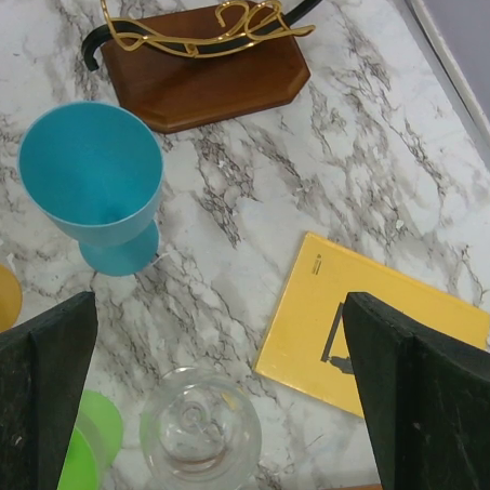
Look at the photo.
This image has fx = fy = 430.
### remaining gripper advance to the yellow book? Report lengths in inches. Answer in JSON.
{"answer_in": 3.8}

### so is the yellow book left of the tool tip or what
Answer in JSON.
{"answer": false}

